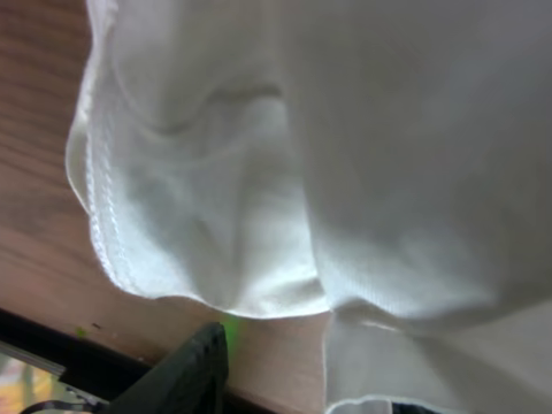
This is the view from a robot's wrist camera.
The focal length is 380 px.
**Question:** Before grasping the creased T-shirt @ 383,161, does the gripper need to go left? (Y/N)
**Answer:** N

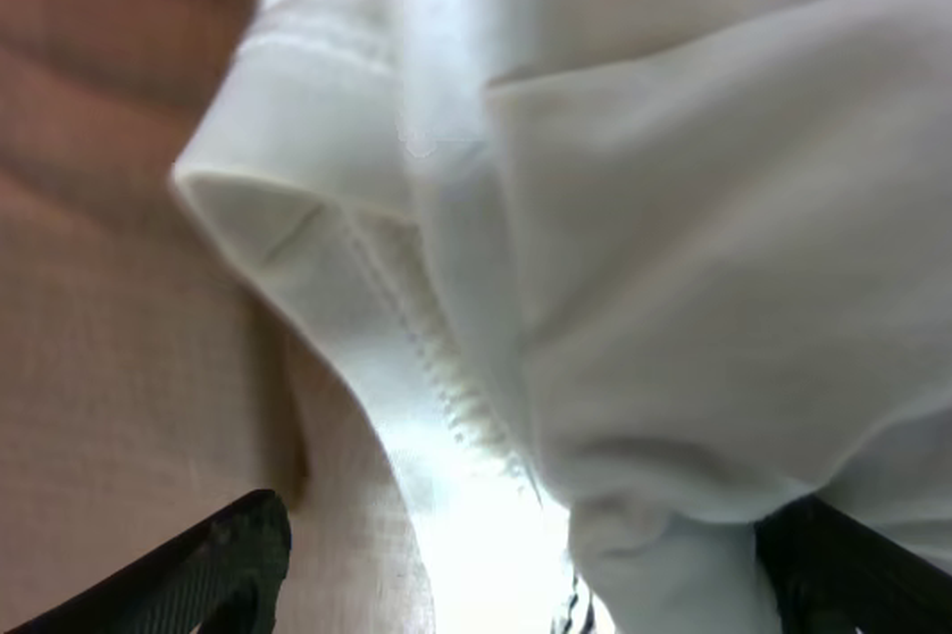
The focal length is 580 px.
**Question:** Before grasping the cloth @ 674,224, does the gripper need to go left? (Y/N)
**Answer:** N

